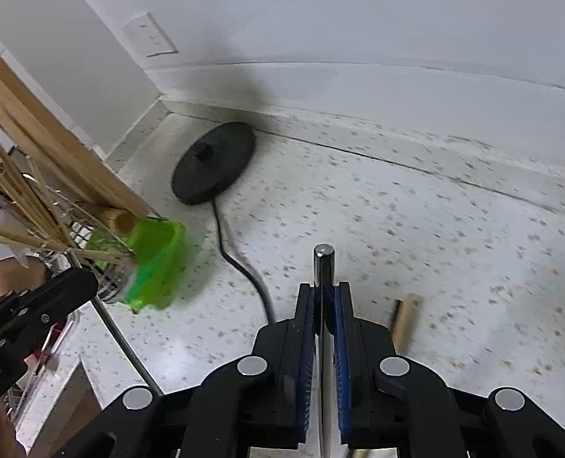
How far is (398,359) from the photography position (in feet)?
0.265

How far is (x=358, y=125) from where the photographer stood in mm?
392

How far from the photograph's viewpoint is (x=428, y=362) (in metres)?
0.267

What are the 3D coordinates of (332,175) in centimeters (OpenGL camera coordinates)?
(5.9, 6.4, -43.8)

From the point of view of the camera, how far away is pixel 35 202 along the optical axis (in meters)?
0.317

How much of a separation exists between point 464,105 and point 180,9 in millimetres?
386

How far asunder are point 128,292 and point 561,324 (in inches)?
16.51

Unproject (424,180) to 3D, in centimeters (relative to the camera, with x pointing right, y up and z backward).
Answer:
(14.7, 5.0, -36.4)

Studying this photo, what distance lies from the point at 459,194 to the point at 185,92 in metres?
0.577

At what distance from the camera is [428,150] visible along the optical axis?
337 mm

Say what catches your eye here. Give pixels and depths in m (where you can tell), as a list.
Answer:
- like metal utensil [324, 399]
- speckled counter [512, 285]: 0.260 m

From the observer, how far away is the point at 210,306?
0.422 metres

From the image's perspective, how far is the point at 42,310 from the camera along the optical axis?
16.9 cm

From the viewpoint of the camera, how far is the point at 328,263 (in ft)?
0.398

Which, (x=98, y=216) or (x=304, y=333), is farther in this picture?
(x=98, y=216)

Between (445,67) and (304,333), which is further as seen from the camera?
(445,67)

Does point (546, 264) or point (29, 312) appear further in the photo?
point (546, 264)

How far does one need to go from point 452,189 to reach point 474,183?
0.081ft
